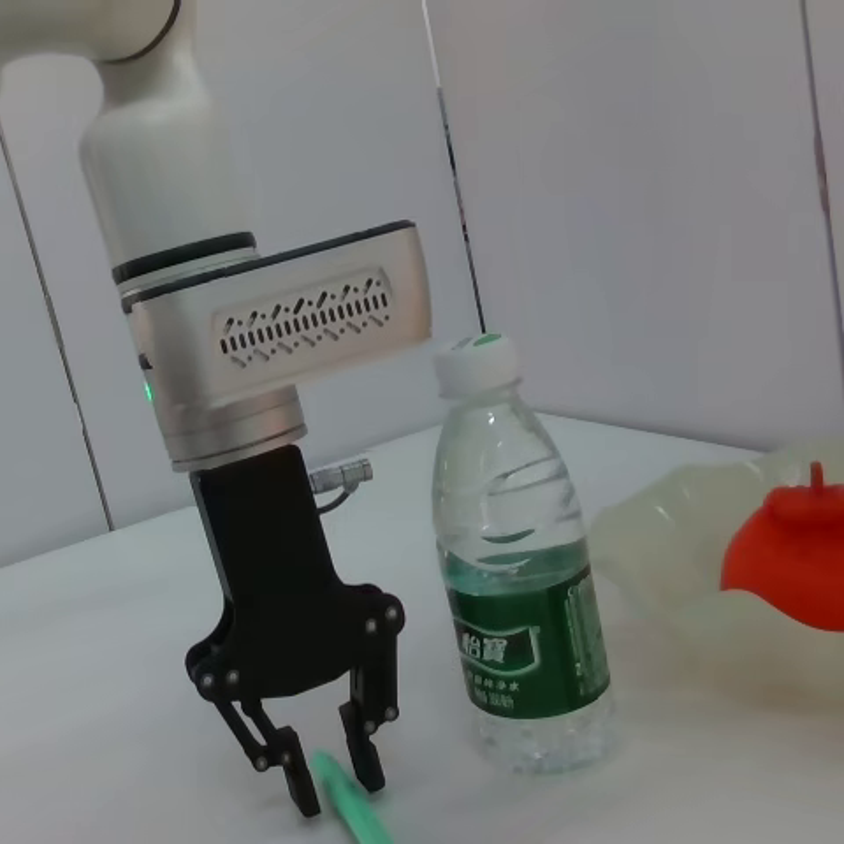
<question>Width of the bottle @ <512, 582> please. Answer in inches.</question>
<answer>2.3 in</answer>
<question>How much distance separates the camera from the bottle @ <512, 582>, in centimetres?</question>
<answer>41.6 cm</answer>
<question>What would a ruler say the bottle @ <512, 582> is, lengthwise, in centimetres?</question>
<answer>17.7 cm</answer>
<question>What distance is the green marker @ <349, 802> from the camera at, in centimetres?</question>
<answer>42.5 cm</answer>
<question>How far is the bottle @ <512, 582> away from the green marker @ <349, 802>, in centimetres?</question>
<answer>10.9 cm</answer>
